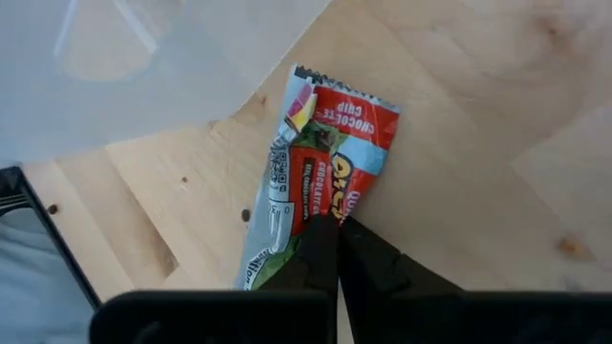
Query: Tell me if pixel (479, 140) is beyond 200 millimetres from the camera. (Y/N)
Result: N
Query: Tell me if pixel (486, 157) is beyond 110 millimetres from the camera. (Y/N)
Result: N
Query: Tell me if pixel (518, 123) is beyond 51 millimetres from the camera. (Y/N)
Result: Y
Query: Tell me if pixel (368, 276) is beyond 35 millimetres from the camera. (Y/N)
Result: Y
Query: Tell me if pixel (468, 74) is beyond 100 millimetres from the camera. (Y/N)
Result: N
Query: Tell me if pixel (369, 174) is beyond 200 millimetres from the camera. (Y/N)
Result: N
